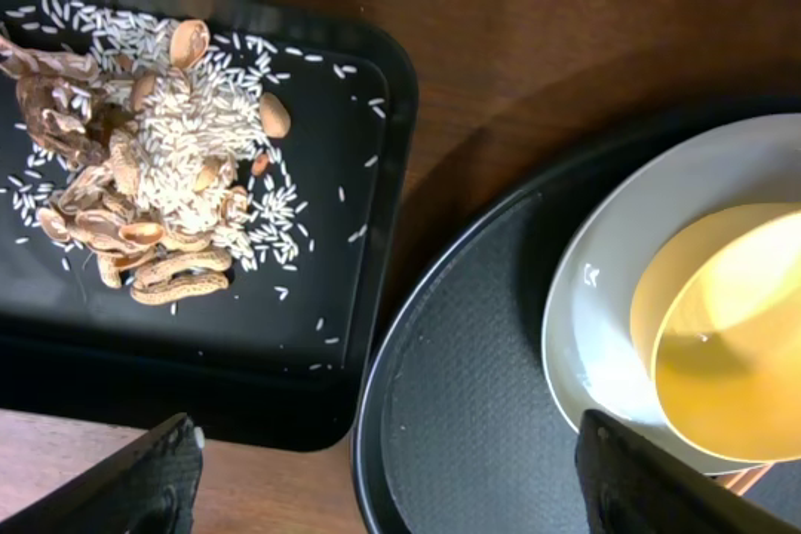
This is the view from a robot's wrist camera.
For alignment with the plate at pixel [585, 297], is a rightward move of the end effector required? Yes.
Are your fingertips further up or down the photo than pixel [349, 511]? Up.
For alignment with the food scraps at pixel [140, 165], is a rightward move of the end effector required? No.
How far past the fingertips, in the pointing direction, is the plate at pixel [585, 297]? 14.1 centimetres.
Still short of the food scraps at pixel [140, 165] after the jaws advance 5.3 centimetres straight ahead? Yes.
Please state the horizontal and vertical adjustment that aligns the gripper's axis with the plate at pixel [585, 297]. Right: 9.8 centimetres and down: 4.8 centimetres.
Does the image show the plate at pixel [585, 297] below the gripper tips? No.
